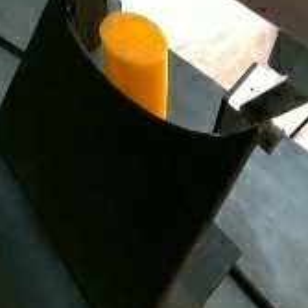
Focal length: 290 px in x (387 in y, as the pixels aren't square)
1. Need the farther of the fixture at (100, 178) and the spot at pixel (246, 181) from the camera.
spot at pixel (246, 181)
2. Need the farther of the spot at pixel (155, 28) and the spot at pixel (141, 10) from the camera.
spot at pixel (141, 10)
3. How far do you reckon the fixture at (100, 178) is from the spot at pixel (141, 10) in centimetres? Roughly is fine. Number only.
62
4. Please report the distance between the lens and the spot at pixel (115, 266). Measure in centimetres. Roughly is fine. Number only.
11
